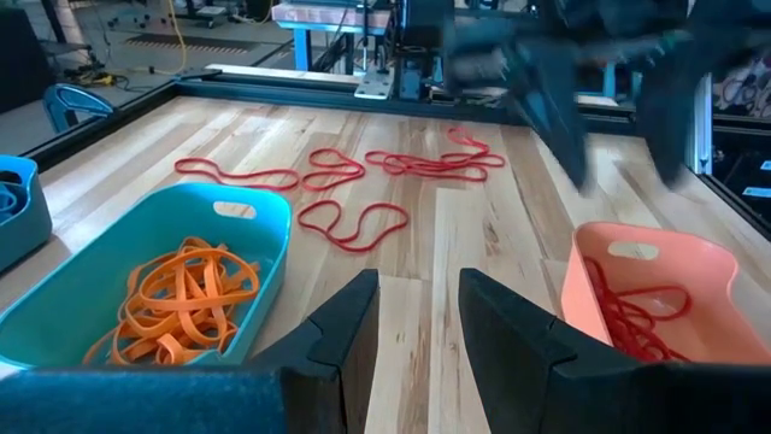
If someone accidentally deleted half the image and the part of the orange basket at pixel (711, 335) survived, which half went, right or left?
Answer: left
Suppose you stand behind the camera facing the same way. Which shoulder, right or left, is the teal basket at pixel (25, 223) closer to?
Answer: left
